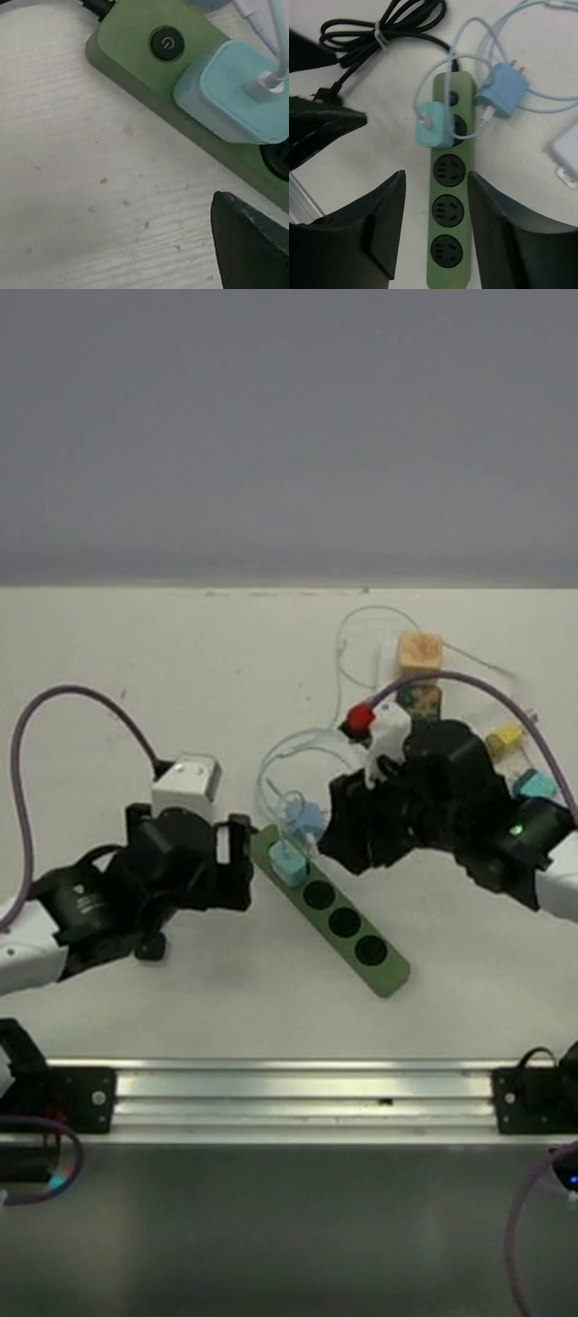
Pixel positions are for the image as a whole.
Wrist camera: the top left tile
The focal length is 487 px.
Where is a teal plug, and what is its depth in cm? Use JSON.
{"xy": [242, 94], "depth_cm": 18.3}
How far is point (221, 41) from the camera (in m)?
0.230
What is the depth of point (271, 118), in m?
0.183
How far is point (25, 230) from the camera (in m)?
0.234
